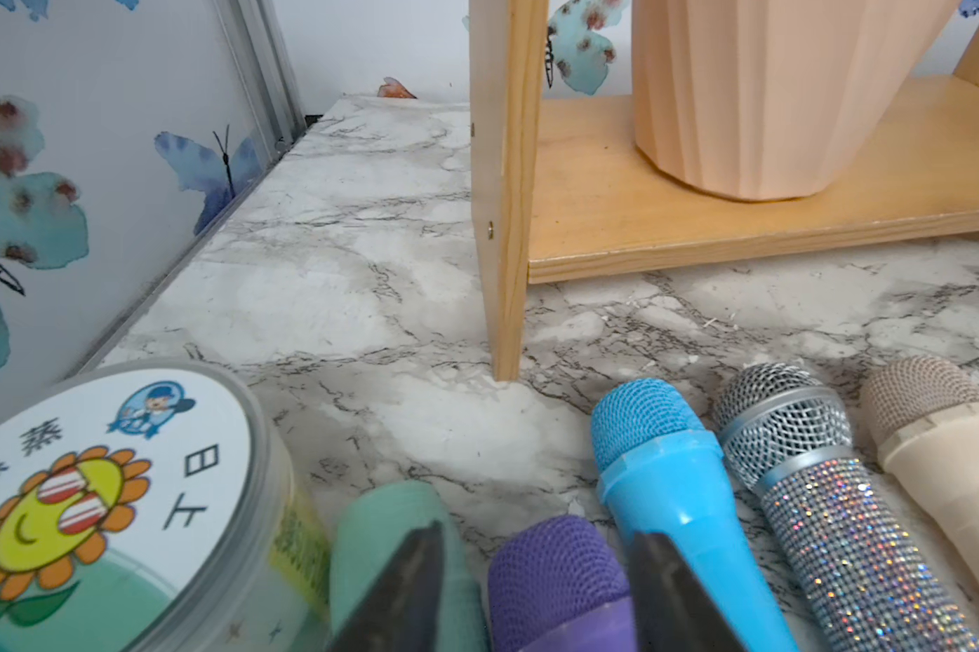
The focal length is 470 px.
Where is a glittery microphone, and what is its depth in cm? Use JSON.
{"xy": [904, 642], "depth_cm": 14.0}
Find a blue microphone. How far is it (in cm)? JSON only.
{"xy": [665, 491], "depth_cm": 16.4}
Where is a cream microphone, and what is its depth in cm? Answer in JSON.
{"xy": [960, 458], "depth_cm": 17.5}
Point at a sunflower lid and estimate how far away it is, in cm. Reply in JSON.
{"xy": [43, 549], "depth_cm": 10.1}
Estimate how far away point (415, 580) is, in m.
0.081
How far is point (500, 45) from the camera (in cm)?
14.7
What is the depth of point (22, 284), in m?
0.276
